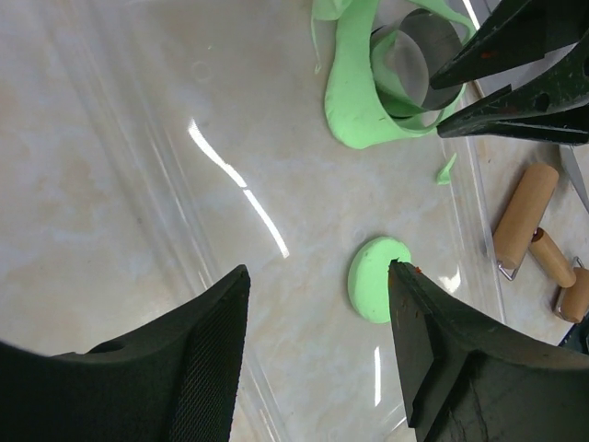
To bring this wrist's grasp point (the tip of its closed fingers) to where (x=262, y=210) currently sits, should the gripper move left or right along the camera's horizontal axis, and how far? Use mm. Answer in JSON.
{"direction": "left", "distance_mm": 31}

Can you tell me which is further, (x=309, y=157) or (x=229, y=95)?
(x=309, y=157)

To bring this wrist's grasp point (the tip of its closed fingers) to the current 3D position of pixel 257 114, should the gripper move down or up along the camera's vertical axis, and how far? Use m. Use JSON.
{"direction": "up", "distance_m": 0.084}

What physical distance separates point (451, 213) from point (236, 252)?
197 millimetres

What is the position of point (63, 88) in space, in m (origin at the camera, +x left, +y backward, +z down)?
(0.110, -0.197, -0.063)

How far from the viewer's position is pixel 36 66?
191 millimetres

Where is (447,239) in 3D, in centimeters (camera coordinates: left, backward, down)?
(-13.4, -33.8, 1.6)

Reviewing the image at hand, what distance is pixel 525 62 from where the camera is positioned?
0.694 feet

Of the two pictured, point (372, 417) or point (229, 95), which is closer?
point (229, 95)

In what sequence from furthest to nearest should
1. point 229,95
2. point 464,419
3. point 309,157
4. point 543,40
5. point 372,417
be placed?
point 372,417 > point 309,157 > point 229,95 > point 543,40 > point 464,419

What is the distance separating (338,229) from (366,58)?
0.116 m

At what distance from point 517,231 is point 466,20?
19.5 centimetres

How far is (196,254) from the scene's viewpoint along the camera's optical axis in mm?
234

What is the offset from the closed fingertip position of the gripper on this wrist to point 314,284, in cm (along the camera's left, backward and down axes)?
(-0.2, -12.6, 2.4)

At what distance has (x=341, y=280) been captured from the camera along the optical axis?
28.6 centimetres

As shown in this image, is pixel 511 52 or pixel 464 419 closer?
pixel 464 419

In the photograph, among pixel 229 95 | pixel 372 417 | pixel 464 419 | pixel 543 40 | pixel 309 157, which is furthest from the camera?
pixel 372 417

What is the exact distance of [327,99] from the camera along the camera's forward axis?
0.261m

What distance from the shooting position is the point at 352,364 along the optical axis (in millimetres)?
298

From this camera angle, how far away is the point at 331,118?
26.3cm

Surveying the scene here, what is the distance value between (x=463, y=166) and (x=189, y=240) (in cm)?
24.2

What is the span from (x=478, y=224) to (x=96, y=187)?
309 millimetres

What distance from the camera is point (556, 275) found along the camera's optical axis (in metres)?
0.404

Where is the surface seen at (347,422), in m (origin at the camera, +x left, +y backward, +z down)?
(-0.041, -0.301, 0.154)

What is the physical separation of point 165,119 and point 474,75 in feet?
0.585

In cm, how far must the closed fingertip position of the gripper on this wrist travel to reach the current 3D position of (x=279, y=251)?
11.3

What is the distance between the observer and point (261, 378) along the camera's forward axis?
0.262 metres
